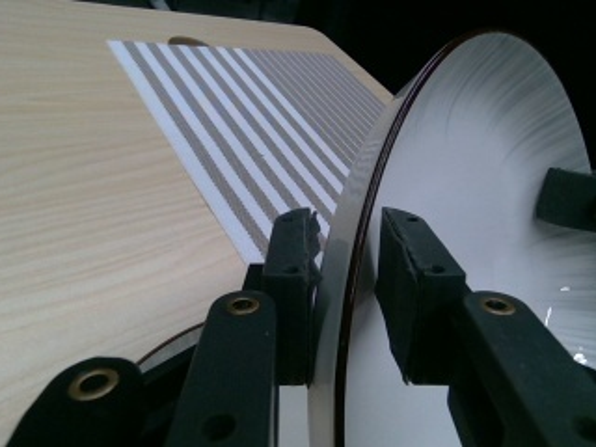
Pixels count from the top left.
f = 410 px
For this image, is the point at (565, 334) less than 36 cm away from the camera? yes
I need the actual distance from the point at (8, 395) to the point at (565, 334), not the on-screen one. roughly 25.2 cm
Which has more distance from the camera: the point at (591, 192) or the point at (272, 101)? the point at (272, 101)
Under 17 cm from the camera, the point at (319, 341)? yes
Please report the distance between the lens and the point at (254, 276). roughly 9.0 cm
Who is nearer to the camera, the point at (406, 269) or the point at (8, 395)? the point at (406, 269)
